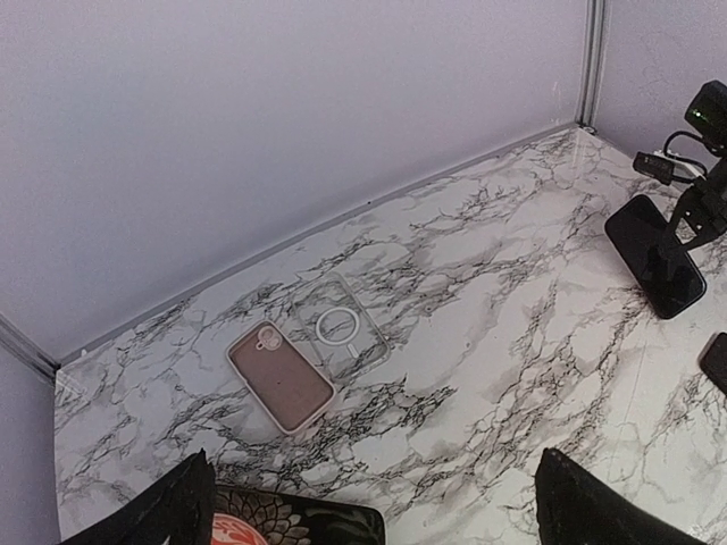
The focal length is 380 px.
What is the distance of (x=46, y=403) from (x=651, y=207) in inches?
37.73

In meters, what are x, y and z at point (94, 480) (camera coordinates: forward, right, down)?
(0.362, -0.359, 0.261)

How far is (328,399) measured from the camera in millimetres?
402

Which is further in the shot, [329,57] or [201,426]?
[329,57]

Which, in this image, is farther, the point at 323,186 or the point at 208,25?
the point at 323,186

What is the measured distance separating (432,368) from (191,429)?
0.963ft

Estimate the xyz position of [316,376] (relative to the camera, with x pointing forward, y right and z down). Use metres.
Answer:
(0.423, -0.062, 0.109)

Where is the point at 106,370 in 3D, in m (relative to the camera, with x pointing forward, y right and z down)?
(0.478, -0.402, 0.138)

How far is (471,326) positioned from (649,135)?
59.3 cm

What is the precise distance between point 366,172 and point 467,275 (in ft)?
0.788

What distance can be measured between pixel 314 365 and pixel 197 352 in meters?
0.175

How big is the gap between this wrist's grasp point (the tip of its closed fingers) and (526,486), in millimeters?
296

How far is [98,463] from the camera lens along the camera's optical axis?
0.379 meters

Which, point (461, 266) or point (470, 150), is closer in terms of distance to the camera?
point (461, 266)

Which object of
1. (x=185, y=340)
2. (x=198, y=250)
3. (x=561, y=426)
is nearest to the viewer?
(x=561, y=426)

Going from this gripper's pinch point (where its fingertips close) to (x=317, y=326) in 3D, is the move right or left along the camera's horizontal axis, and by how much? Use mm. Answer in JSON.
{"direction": "left", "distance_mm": 67}

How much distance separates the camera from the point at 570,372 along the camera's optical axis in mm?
373

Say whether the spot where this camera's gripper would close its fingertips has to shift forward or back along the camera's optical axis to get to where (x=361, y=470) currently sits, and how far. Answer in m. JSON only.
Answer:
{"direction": "forward", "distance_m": 0.255}

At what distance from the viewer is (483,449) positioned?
13.41 inches

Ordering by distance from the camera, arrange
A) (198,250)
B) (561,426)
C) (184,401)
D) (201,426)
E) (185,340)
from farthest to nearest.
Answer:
(198,250) → (185,340) → (184,401) → (201,426) → (561,426)

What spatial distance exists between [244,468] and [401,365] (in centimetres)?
20.9

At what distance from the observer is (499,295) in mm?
456

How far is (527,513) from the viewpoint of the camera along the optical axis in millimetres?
290

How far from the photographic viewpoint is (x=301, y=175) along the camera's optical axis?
550mm

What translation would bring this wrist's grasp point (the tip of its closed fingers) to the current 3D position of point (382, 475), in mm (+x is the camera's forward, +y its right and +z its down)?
(249, 10, 137)

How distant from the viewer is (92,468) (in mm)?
375

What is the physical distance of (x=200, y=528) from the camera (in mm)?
80
